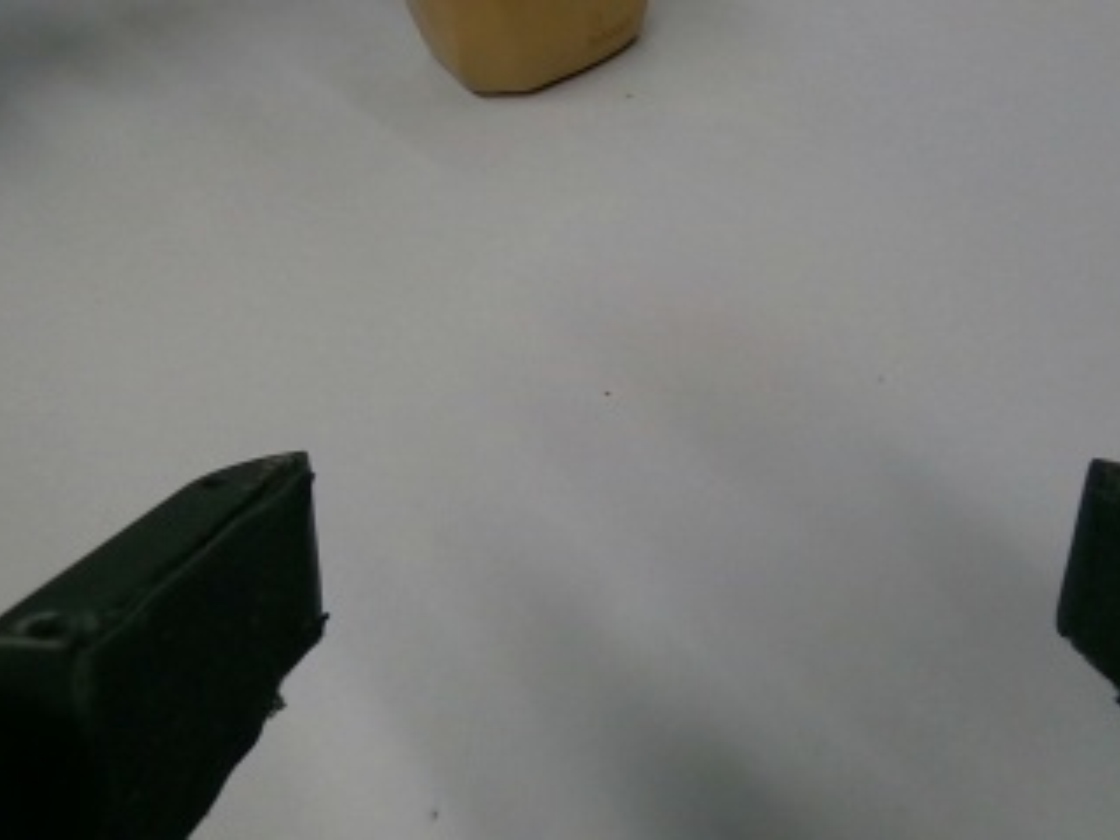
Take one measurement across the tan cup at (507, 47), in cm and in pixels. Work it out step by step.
Physical size ≈ 6.7 cm
Edges: (432, 47), (624, 47)
Size in the image = 624 - 432 = 192 px
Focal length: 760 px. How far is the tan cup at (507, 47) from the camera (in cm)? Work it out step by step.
Depth = focal length · physical size / size in the image = 760 · 6.7 / 192 = 26.5 cm
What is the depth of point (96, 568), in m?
0.064
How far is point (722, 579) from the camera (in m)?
0.157
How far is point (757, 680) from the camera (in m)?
0.145
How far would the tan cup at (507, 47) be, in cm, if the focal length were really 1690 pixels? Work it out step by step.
Depth = focal length · physical size / size in the image = 1690 · 6.7 / 192 = 59.0 cm
